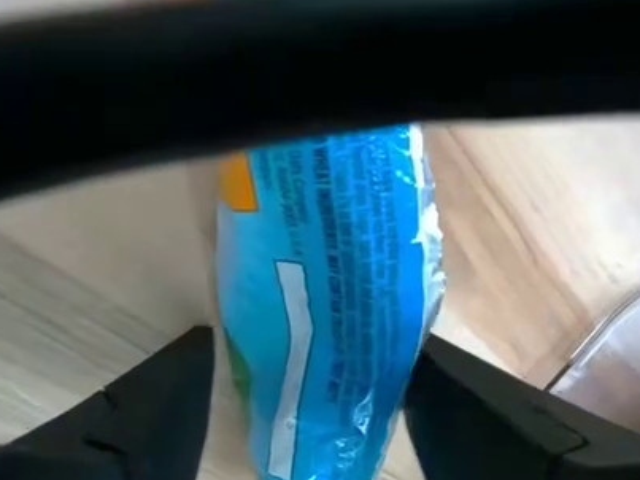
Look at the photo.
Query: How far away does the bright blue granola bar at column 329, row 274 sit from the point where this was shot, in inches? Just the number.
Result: 3.1
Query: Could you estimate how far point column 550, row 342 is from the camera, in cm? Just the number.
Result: 14.9
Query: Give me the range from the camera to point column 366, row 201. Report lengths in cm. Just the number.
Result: 7.5
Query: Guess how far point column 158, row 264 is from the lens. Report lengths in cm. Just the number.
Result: 9.3
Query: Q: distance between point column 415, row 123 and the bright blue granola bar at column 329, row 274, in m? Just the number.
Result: 0.025
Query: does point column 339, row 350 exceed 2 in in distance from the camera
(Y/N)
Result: Y
